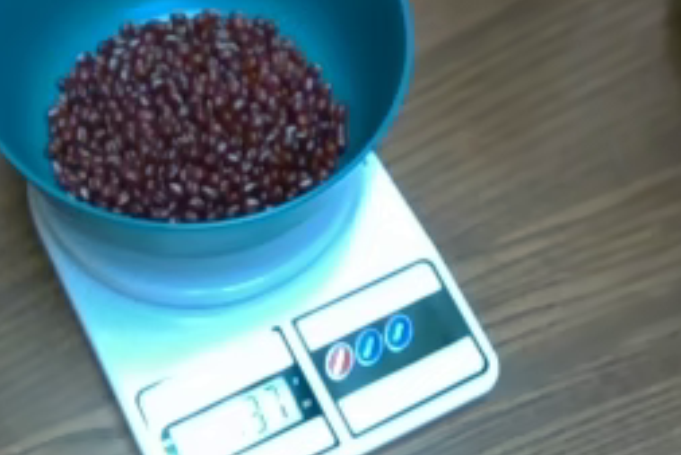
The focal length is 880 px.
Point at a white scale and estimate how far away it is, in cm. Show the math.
Location: (294, 348)
Edges: (104, 368), (419, 221)
Apparent span = sqrt((419 - 104)**2 + (368 - 221)**2) = 348 px
True span ~ 15.1 cm
Distance = focal length * true span / apparent span = 880 * 15.1 / 348 = 38.2 cm
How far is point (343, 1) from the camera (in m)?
0.36
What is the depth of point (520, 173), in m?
0.42
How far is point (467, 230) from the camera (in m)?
0.41
